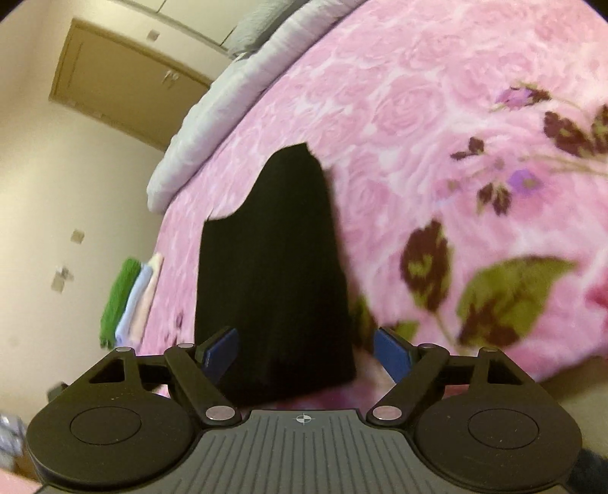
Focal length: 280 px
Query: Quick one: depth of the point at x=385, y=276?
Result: The camera is 20 cm from the point at x=385, y=276.
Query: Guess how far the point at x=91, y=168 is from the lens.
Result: I'd say 175 cm.
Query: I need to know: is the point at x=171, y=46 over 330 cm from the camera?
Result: No.
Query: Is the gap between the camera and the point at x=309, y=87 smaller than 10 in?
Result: No.
